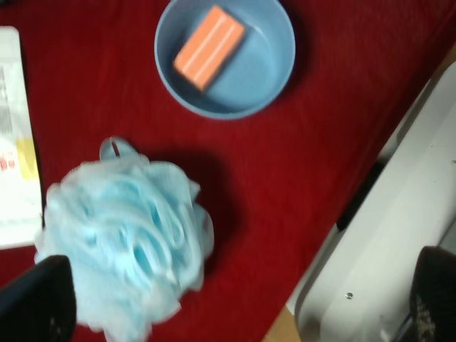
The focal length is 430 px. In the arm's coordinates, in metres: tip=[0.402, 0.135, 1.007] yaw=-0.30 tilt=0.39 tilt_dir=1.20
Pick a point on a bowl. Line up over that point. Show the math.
Bowl: at (254, 75)
Where the gripper would land: (225, 200)
Error right in the picture ≈ 0.028 m
Error up in the picture ≈ 0.117 m
Picture right, in the arm's axes = (cos(yaw), sin(yaw)) = (cos(-0.30), sin(-0.30)) = (0.955, -0.296)
Picture up, in the arm's axes = (-sin(yaw), cos(yaw)) = (0.296, 0.955)
Move = error right * picture right + error up * picture up = 0.028 * (0.955, -0.296) + 0.117 * (0.296, 0.955) = (0.061, 0.103) m
Goal = tip + move = (0.402, 0.135) + (0.061, 0.103) = (0.463, 0.238) m
Distance to move = sqrt(0.061^2 + 0.103^2) = 0.120 m
Lined up to begin with (within 0.02 m)? 0.120 >= 0.02, so no
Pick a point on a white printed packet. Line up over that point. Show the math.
White printed packet: at (21, 209)
Where the gripper would land: (225, 200)
Error right in the picture ≈ -0.187 m
Error up in the picture ≈ -0.005 m
Picture right, in the arm's axes = (cos(yaw), sin(yaw)) = (cos(-0.30), sin(-0.30)) = (0.955, -0.296)
Picture up, in the arm's axes = (-sin(yaw), cos(yaw)) = (0.296, 0.955)
Move = error right * picture right + error up * picture up = -0.187 * (0.955, -0.296) + (-0.005) * (0.296, 0.955) = (-0.180, 0.051) m
Goal = tip + move = (0.402, 0.135) + (-0.180, 0.051) = (0.222, 0.186) m
Distance to move = sqrt((-0.180)^2 + 0.051^2) = 0.187 m
Lined up to begin with (within 0.02 m)? 0.187 >= 0.02, so no
